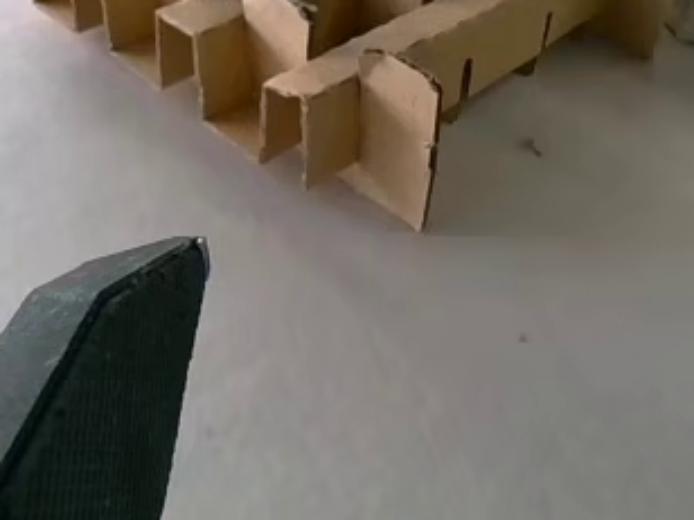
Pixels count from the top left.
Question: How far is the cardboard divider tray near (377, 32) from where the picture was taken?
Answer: Around 246 millimetres.

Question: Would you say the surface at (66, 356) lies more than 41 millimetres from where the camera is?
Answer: yes

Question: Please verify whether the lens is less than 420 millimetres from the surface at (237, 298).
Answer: yes

